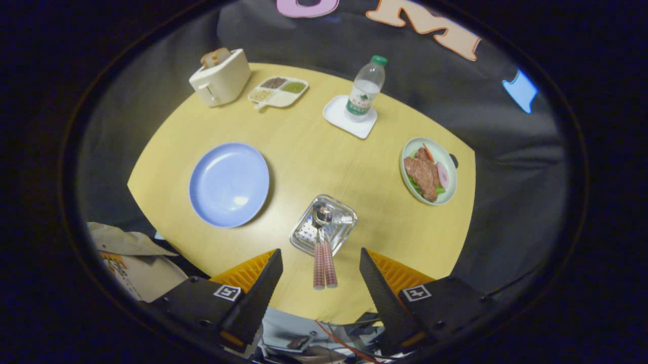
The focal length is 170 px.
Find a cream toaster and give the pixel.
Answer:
(220, 77)

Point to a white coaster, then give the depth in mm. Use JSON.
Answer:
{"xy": [350, 117], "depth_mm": 398}

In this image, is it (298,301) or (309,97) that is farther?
(309,97)

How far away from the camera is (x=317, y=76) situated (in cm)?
45.3

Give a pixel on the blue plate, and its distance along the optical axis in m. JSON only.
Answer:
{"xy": [229, 183], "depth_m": 0.342}

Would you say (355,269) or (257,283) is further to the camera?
(355,269)

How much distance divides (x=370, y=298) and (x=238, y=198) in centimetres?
42.2

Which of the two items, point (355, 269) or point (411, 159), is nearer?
point (355, 269)

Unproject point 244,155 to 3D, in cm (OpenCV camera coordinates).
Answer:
(-19.9, -9.0, 35.5)

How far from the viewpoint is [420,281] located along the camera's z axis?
80 millimetres

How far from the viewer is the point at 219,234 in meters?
0.320

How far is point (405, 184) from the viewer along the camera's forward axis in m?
0.379

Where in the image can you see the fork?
(318, 263)

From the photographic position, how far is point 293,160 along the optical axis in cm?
37.8

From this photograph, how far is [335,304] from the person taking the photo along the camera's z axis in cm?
30.5

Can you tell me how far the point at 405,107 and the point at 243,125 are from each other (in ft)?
1.665

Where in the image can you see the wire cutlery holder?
(323, 231)

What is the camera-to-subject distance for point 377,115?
1.394 feet

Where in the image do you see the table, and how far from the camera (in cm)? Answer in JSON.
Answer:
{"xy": [304, 146], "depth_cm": 38.6}

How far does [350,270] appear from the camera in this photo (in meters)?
0.328

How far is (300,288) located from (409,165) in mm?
418

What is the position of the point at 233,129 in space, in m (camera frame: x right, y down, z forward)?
(-0.264, -0.190, 0.385)

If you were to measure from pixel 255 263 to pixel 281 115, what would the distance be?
424 millimetres
